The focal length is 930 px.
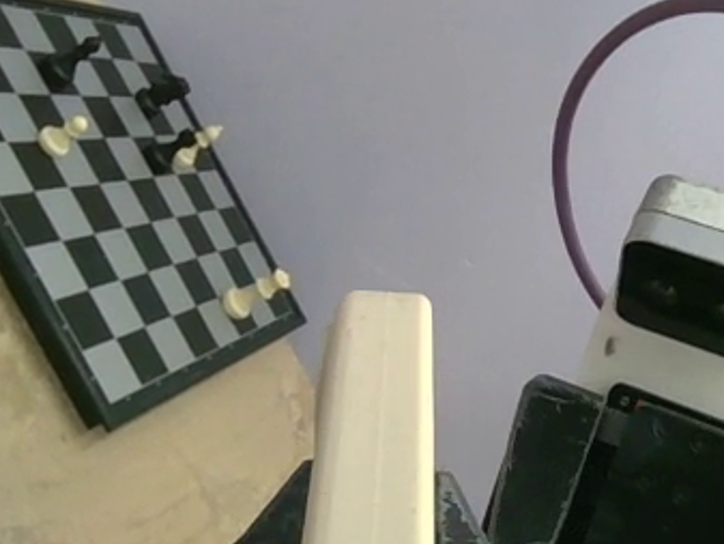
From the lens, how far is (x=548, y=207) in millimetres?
791

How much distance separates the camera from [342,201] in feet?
2.774

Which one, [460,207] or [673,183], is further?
[460,207]

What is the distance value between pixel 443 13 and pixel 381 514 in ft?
2.477

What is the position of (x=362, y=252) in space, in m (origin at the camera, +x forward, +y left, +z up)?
(0.848, -0.001, 0.016)

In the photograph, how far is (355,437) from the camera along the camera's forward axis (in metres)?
0.092

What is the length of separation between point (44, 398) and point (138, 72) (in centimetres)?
34.7

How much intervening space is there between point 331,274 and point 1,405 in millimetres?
382

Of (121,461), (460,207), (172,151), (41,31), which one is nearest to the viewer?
(121,461)

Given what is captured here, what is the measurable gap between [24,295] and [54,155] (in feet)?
0.396

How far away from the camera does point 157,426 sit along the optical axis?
0.633m

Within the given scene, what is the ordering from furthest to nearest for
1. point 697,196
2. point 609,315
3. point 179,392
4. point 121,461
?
point 179,392 > point 121,461 > point 609,315 > point 697,196

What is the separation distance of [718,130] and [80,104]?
0.499 m

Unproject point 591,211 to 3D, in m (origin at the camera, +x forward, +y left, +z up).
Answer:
(0.780, -0.197, 0.051)

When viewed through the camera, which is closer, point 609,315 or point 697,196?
point 697,196

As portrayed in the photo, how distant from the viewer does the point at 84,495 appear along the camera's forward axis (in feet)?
1.793

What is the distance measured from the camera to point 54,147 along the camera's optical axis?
64.5cm

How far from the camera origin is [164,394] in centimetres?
62.2

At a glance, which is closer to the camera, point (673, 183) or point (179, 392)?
point (673, 183)

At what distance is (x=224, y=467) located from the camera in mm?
674

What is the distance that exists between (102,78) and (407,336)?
27.27 inches

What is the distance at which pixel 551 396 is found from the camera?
0.237 metres

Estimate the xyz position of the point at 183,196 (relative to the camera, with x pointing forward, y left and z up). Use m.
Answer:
(0.770, 0.144, 0.060)
